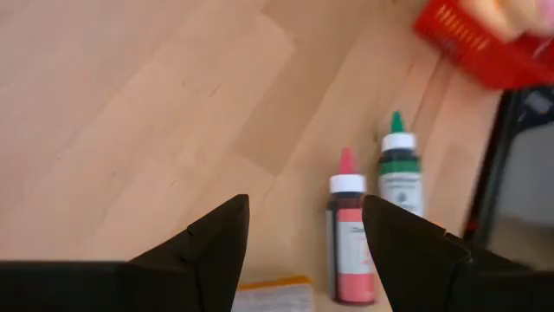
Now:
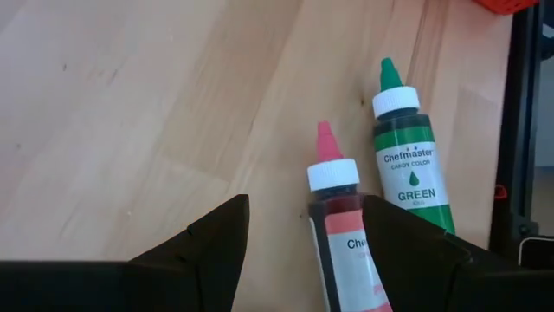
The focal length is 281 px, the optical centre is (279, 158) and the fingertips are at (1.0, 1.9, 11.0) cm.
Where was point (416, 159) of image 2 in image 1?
[407, 183]
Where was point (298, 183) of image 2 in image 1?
[321, 186]
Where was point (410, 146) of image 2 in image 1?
[404, 174]
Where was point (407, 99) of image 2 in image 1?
[406, 142]
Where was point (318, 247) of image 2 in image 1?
[332, 228]
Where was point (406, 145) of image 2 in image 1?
[401, 173]
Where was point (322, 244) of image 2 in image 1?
[334, 227]
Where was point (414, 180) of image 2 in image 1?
[403, 198]
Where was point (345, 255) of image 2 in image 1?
[348, 236]
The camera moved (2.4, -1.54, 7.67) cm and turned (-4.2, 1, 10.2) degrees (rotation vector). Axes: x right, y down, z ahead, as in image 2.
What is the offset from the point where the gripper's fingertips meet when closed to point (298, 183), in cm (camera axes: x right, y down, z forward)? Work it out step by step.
In image 1: (321, 186)
Lens distortion: small
Without the rotation = (321, 186) rotated by (4.2, -1, -10.2) degrees = (318, 158)
Parallax in y = 158 - 183 = -25 px
Pixels from centre = 158 - 158 = 0 px
Depth = (focal length * move down - pixels from centre * move ahead) / parallax = (281 * (-1.54) - 0 * 7.67) / (-25) = (-432.74 - 0) / (-25) = -432.74 / (-25) = 17.3 cm
Right of the camera = (x - centre x) * depth / focal length = (298 - 279) * 17.3 / 281 = 1.2 cm
Down from the camera = (y - centre y) * depth / focal length = (183 - 158) * 17.3 / 281 = 1.5 cm
Offset = (right, down, depth) - fingertips = (1.2, 1.5, 17.3) - (1.0, 1.9, 11.0) = (0.2, -0.4, 6.3) cm
Between the fingers? no
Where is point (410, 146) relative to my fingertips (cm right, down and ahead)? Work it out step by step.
In image 1: (404, 174)
Lens distortion: small
Without the rotation = (404, 174) rotated by (4.2, -1, -10.2) degrees = (397, 132)
Parallax in y = 132 - 146 = -14 px
Pixels from centre = 132 - 158 = -26 px
Depth = (focal length * move down - pixels from centre * move ahead) / parallax = (281 * (-1.54) - (-26) * 7.67) / (-14) = (-432.74 - (-199.42)) / (-14) = -233.32 / (-14) = 16.7 cm
Right of the camera = (x - centre x) * depth / focal length = (410 - 279) * 16.7 / 281 = 7.8 cm
Down from the camera = (y - centre y) * depth / focal length = (146 - 158) * 16.7 / 281 = -0.7 cm
Offset = (right, down, depth) - fingertips = (7.8, -0.7, 16.7) - (1.0, 1.9, 11.0) = (6.8, -2.6, 5.7) cm
Between the fingers? no
